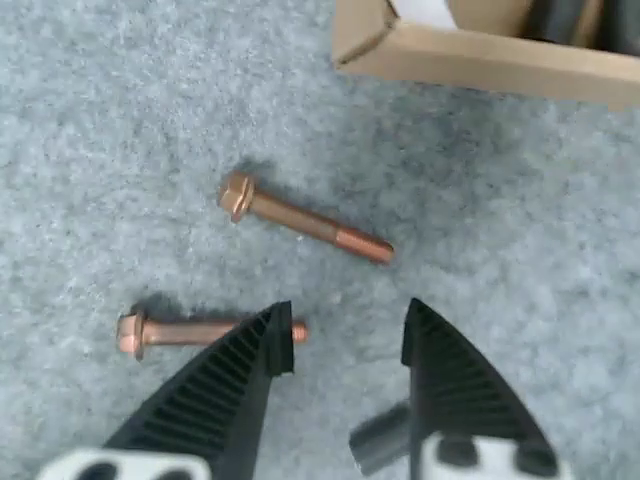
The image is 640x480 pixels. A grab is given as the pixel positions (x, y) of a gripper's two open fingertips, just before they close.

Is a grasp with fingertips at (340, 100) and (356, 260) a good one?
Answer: No

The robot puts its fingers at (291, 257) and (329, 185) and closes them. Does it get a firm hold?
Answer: Yes

